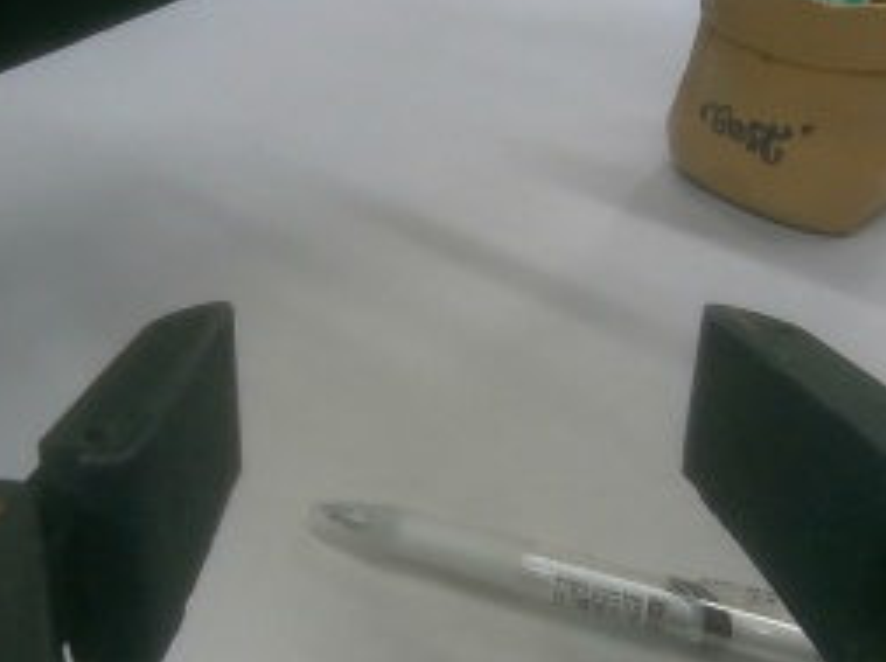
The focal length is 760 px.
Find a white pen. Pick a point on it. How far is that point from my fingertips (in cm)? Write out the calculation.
Where the fingertips would meet: pixel (454, 345), depth ≈ 11.2 cm
White pen: pixel (723, 614), depth ≈ 15.3 cm
Ahead = object depth − fingertip depth = 15.3 − 11.2 = 4.1 cm
Right of the fingertips ≈ 5.8 cm
Down from the fingertips ≈ 5.7 cm
Straight-line distance = √(ahead² + right² + down²) = √(4.1² + 5.8² + 5.7²) = 9.1 cm
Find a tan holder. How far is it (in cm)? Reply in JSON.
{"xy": [821, 82], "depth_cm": 21.7}
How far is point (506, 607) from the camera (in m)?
0.171
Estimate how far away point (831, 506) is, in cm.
7.3
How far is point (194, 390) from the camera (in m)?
0.082
